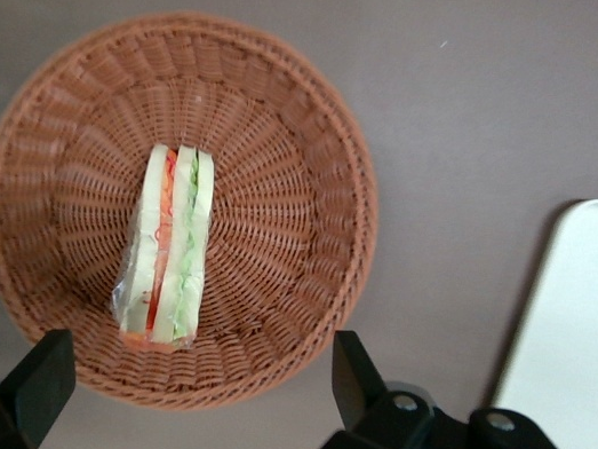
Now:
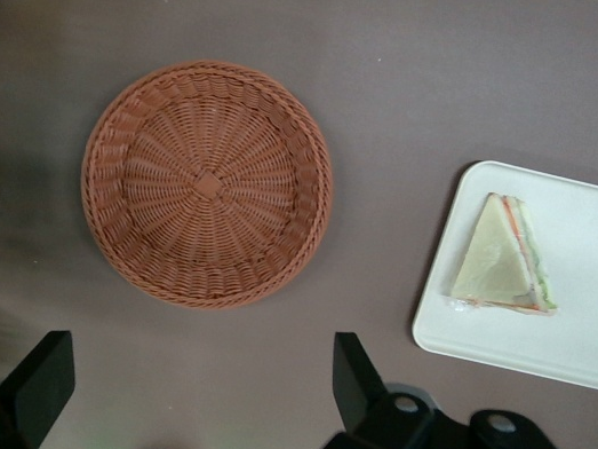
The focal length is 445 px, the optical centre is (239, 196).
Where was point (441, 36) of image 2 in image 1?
[533, 16]
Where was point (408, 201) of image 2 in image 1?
[478, 252]
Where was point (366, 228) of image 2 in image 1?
[415, 290]
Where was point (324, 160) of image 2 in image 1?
[366, 180]
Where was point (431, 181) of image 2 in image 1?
[512, 225]
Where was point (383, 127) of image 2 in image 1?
[445, 142]
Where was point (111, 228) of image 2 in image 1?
[24, 269]
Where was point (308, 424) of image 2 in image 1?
out of view
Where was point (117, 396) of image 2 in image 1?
out of view
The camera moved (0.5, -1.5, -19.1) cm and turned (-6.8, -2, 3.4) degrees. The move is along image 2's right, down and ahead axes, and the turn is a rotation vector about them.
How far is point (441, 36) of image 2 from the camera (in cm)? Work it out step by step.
Match in image 1: (533, 16)
Lens distortion: small
Without the rotation = (533, 16) rotated by (6.8, 2, -3.4) degrees = (561, -74)
Shift in x = 561 - 441 = 120 px
Pixels from centre = 561 - 239 = 322 px
Depth = (focal length · move right - pixels from centre · move ahead) / shift = (445 · 0.5 - 322 · (-19.1)) / 120 = (222.5 - (-6150.2)) / 120 = 6372.7 / 120 = 53.1 cm
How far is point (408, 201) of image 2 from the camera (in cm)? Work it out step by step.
Match in image 1: (478, 252)
Lens distortion: small
Without the rotation = (478, 252) rotated by (6.8, 2, -3.4) degrees = (498, 185)
Shift in x = 498 - 408 = 90 px
Pixels from centre = 498 - 239 = 259 px
Depth = (focal length · move right - pixels from centre · move ahead) / shift = (445 · 0.5 - 259 · (-19.1)) / 90 = (222.5 - (-4946.9)) / 90 = 5169.4 / 90 = 57.4 cm
